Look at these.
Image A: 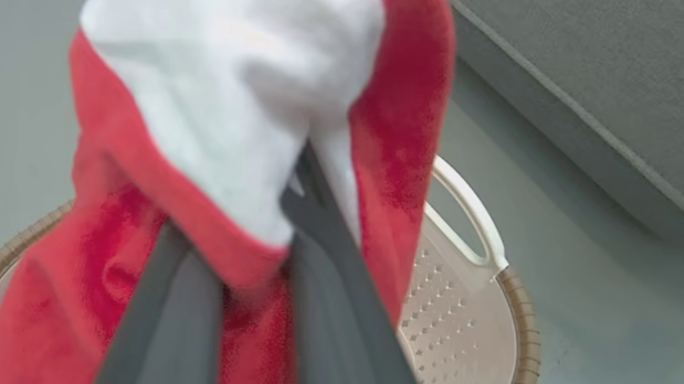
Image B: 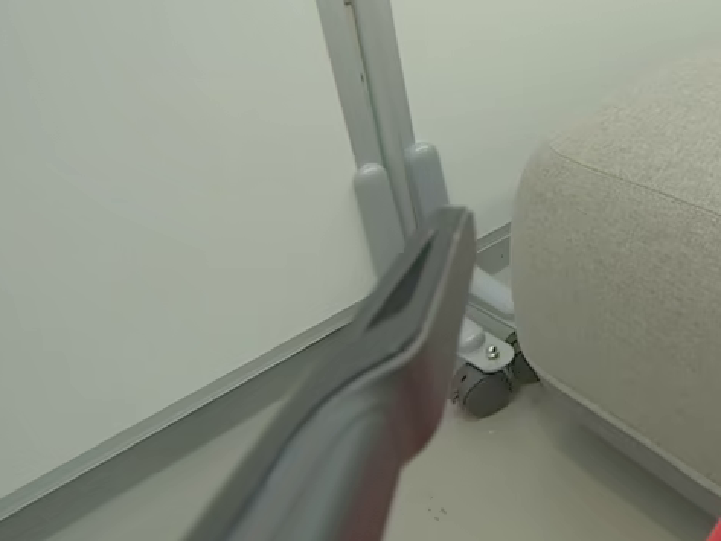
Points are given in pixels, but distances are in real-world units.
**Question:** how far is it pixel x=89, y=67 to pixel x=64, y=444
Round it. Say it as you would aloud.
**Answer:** Thirty-four centimetres.

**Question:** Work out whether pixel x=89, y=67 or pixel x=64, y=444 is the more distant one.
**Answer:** Pixel x=64, y=444.

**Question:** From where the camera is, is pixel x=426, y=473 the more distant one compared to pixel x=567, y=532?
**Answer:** Yes.

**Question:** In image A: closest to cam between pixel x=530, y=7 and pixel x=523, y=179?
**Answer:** Pixel x=530, y=7.

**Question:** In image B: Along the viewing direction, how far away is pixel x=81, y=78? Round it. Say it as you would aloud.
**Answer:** Sixty-eight centimetres.

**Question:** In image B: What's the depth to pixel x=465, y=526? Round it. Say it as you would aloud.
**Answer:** Seventy centimetres.

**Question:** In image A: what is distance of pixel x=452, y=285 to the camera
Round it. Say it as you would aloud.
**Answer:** Thirty-eight centimetres.

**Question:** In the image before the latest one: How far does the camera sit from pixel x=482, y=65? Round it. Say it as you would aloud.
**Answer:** Fifty-four centimetres.

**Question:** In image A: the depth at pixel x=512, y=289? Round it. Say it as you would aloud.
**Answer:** Thirty-five centimetres.

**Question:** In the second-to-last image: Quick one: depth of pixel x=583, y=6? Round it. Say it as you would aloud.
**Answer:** Forty-two centimetres.

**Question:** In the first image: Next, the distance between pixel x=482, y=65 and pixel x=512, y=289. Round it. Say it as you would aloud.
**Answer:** Twenty-seven centimetres.

